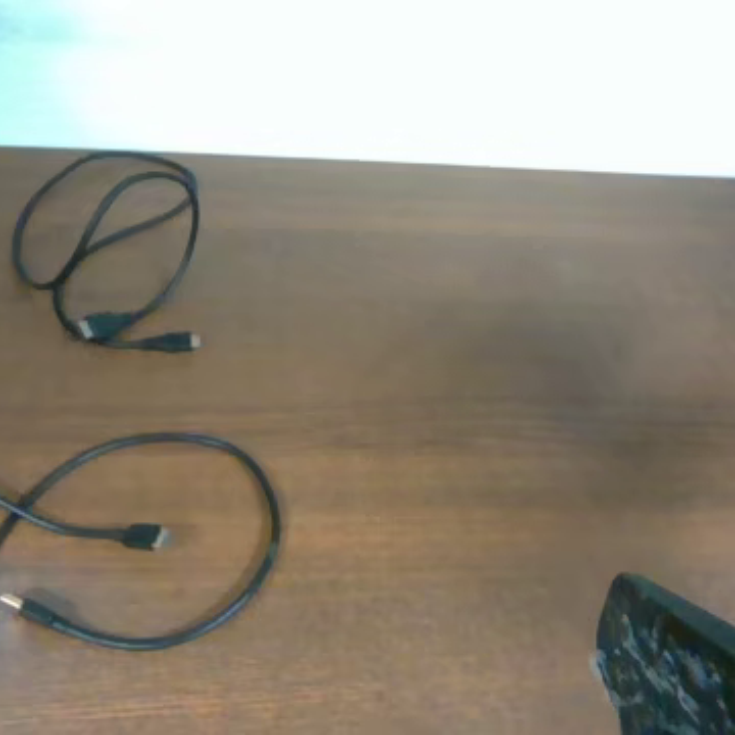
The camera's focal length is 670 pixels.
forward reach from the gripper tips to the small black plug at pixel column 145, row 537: 24.7 centimetres
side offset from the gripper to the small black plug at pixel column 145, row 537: Left by 9.1 centimetres
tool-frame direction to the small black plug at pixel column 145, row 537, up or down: Down
